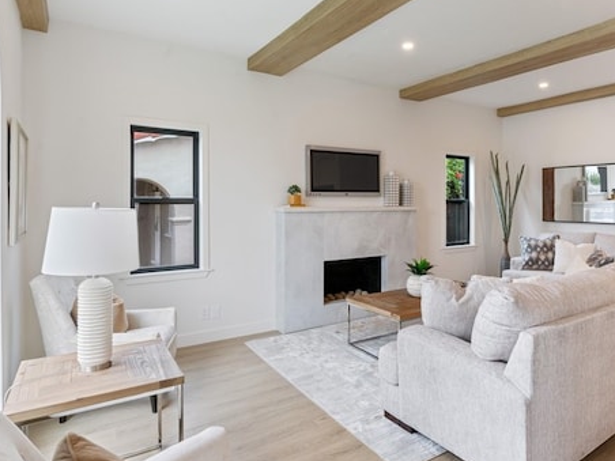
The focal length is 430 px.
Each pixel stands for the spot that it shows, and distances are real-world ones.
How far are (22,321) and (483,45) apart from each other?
4432mm

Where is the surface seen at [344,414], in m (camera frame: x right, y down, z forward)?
(0.25, 1.17, 2.78)

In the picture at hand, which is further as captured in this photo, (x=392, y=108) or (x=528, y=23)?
(x=392, y=108)

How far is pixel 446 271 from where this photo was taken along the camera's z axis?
231 inches

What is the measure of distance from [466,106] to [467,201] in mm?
1404

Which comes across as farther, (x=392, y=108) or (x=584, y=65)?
(x=392, y=108)

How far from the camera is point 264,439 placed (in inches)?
101

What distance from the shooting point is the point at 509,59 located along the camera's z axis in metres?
3.86

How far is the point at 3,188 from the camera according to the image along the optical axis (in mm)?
2426

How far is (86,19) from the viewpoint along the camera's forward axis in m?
3.54

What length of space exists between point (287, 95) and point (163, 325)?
2625 millimetres

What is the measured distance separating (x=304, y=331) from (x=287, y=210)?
4.17ft

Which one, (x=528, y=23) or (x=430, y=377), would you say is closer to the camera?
(x=430, y=377)

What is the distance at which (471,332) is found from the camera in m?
2.30

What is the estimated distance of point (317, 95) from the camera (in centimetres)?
475

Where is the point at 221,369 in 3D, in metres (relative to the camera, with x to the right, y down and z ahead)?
(-0.68, 1.12, 3.63)

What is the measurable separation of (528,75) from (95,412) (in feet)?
16.7

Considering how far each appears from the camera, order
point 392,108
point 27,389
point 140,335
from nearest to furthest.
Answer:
point 27,389, point 140,335, point 392,108

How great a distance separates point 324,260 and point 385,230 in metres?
0.90

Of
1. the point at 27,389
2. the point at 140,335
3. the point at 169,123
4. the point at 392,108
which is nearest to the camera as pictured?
the point at 27,389

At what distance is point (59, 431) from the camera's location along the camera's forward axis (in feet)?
9.21

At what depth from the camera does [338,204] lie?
4973 millimetres

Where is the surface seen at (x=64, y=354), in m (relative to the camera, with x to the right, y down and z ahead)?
(-1.36, 0.69, 2.62)
